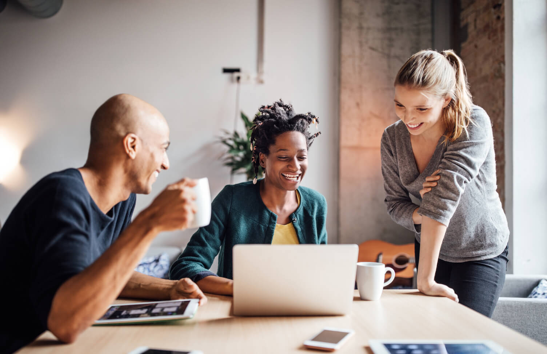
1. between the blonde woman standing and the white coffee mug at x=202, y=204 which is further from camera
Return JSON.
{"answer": "blonde woman standing"}
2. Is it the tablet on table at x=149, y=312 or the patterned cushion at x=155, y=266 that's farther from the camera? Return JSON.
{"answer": "patterned cushion"}
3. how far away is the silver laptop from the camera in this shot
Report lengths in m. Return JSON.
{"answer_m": 1.30}
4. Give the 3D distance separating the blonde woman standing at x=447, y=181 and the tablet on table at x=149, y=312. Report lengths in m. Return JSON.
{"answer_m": 0.87}
